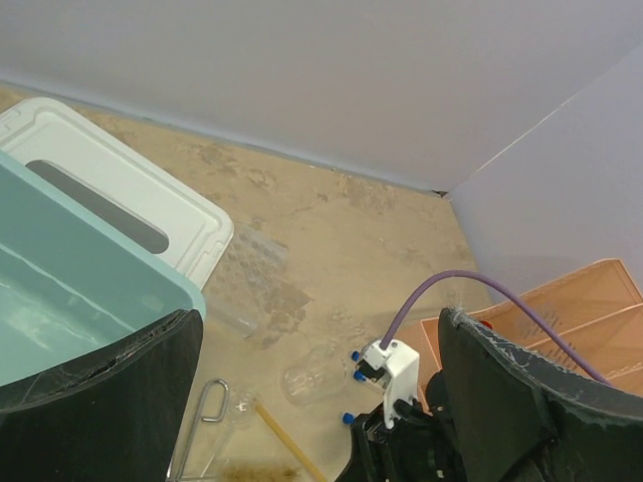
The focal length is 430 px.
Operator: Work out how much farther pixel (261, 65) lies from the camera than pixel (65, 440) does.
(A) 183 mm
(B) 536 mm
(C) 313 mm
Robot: B
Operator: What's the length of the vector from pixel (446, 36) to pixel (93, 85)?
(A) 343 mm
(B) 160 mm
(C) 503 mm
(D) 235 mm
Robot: C
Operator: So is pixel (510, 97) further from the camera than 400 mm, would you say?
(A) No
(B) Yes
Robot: B
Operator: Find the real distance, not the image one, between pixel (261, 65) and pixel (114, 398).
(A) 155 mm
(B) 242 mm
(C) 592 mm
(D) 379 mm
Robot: C
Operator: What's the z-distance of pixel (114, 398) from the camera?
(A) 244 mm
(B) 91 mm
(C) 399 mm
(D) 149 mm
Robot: B
